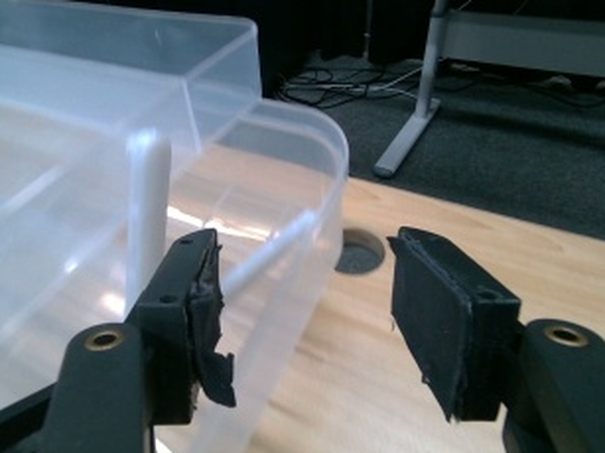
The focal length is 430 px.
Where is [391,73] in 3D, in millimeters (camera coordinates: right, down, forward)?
(382, -664, 1898)

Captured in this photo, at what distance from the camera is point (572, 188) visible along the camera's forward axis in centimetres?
135.2

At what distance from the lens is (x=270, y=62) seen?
1.713 m

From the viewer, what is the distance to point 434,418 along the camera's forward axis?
9.69 inches

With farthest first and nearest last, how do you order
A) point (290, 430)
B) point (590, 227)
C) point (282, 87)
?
point (282, 87), point (590, 227), point (290, 430)

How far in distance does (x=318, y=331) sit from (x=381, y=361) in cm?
4.4

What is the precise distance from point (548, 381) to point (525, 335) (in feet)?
0.034

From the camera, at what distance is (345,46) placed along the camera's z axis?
6.527 ft

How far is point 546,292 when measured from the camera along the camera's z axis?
0.305 meters

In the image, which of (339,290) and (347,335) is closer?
(347,335)

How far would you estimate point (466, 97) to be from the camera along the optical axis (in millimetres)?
1748

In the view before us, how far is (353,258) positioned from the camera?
33.4 centimetres

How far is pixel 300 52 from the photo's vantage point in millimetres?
1929

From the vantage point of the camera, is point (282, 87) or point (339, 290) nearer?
point (339, 290)

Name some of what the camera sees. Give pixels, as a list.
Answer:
- lid (2, 192)

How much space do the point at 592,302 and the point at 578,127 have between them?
1533 mm

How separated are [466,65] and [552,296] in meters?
1.801

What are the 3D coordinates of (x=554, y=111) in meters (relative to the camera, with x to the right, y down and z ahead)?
(0.925, -0.425, 1.644)
